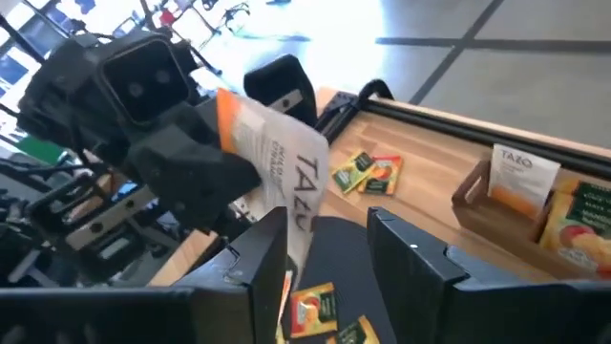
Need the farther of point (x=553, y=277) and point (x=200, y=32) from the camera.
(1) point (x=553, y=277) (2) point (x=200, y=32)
2
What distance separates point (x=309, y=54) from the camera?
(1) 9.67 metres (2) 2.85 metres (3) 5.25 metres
2
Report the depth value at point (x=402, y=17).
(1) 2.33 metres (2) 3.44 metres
1
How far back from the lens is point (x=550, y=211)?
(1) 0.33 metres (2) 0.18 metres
1
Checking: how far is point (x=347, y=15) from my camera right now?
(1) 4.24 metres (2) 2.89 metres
2
